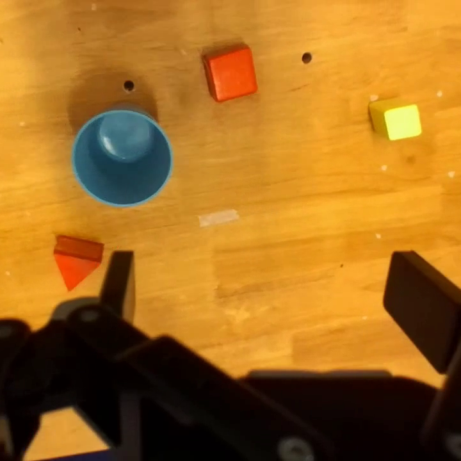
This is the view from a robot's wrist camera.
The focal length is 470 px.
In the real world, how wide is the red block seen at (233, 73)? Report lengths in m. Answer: about 0.043 metres
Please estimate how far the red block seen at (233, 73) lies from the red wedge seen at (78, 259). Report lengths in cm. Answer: about 23.6 centimetres
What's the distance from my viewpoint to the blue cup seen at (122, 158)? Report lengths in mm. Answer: about 469 millimetres
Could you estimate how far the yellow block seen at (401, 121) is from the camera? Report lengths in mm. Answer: about 444 millimetres
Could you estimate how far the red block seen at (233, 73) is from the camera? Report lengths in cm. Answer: about 41.5 centimetres
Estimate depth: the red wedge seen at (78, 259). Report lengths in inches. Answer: about 19.0 inches
